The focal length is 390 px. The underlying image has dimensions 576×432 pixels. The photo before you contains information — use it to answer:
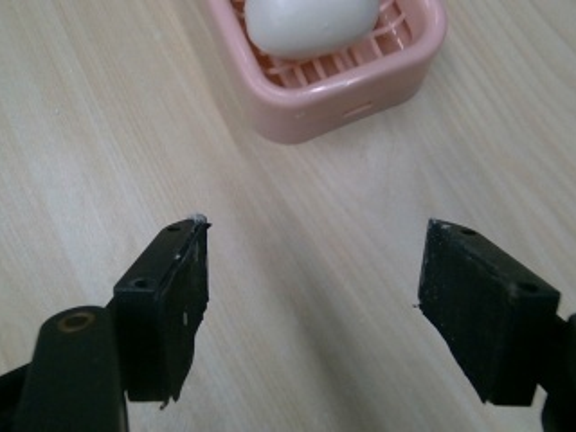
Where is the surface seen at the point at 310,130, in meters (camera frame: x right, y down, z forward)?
(0.009, -0.036, 0.167)

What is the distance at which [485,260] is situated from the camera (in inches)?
3.08

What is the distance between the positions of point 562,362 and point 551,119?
15.3 centimetres

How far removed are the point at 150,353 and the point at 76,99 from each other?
15.6 centimetres

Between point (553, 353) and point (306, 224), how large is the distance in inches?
4.30

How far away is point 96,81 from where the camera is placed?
18.2 centimetres

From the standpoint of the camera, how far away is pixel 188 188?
172 mm

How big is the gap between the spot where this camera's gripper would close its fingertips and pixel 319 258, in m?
0.056

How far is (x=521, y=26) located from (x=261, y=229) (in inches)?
6.21

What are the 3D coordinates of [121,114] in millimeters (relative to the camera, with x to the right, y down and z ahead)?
(-77, -47, 179)

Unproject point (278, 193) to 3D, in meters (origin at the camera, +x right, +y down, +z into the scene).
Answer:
(-0.004, -0.010, 0.172)

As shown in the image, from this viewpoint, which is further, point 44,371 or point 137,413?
point 137,413

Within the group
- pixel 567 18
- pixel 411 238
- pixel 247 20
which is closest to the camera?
pixel 247 20

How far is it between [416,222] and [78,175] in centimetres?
15.1

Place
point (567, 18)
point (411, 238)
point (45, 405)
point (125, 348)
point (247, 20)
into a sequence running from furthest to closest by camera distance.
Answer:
point (567, 18)
point (411, 238)
point (247, 20)
point (125, 348)
point (45, 405)

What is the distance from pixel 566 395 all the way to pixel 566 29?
0.636ft

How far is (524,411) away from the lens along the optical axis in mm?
151

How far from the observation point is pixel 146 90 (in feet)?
0.594

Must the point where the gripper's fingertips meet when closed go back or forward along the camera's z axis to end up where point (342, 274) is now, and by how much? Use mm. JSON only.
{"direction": "forward", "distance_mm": 53}

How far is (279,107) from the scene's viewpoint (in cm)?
14.7

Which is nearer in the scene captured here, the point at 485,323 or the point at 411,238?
the point at 485,323

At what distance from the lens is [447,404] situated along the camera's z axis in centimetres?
15.6

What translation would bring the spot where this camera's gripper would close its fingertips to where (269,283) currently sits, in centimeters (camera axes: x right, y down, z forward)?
(-1.3, 2.2, 5.2)

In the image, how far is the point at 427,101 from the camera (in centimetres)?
18.1

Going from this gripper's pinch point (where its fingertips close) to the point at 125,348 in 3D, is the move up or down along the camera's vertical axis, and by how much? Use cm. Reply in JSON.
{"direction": "down", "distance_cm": 1.7}

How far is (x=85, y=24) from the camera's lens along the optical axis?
0.617 feet
